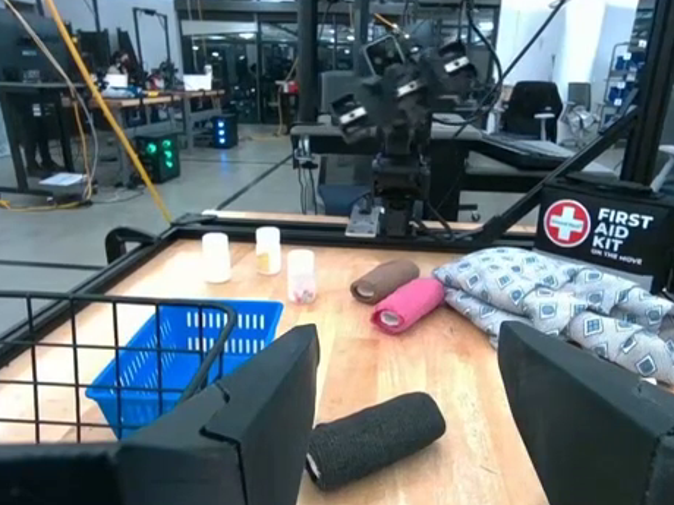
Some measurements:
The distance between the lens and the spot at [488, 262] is 0.549 m.
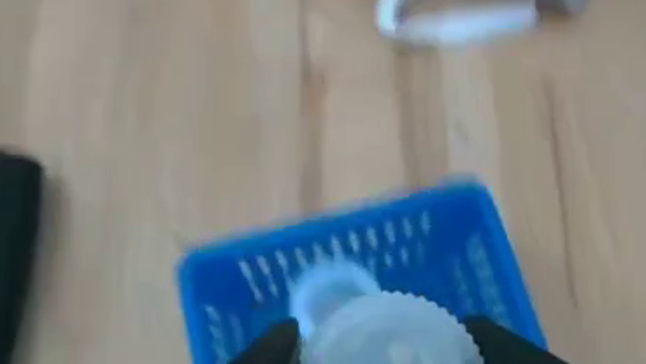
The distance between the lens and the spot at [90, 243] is 0.258 m.
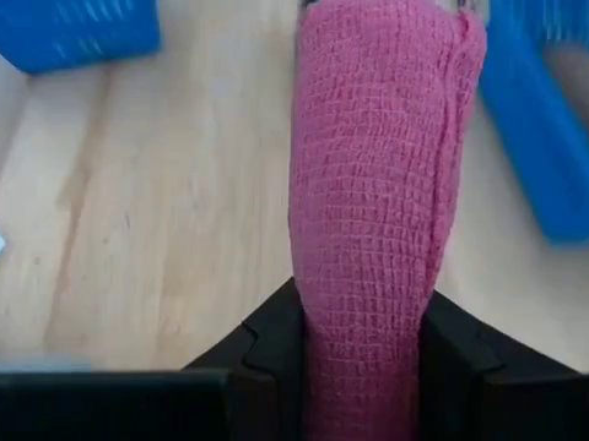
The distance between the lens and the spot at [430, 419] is 0.074 m.
